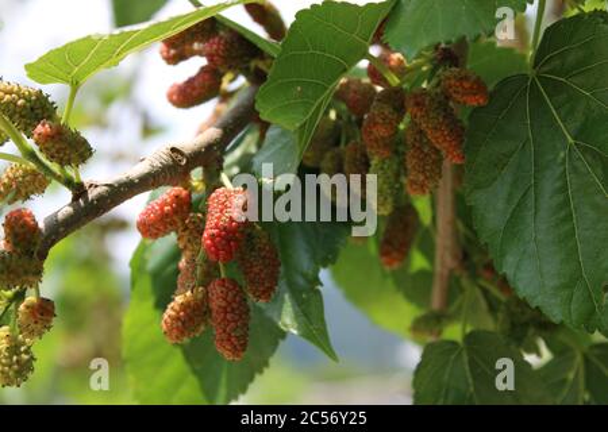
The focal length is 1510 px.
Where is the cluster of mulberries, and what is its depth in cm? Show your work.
Position in the image: (216, 56)
Endpoints: (166, 93), (279, 16)
Span in pixels = √((279 − 166)² + (93 − 16)²) = 137 px
Actual span ≈ 4.5 cm
Distance = focal length × actual span / span in pixels = 1510 × 4.5 / 137 = 49.6 cm
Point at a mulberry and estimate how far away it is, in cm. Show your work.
Position in the image: (229, 317)
Endpoints: (223, 278), (235, 359)
Span in pixels = √((235 − 223)² + (359 − 278)²) = 82 px
Actual span ≈ 2.3 cm
Distance = focal length × actual span / span in pixels = 1510 × 2.3 / 82 = 42.4 cm
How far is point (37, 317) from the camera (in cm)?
41.0
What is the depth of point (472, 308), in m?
0.58
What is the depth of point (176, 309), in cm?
43.3
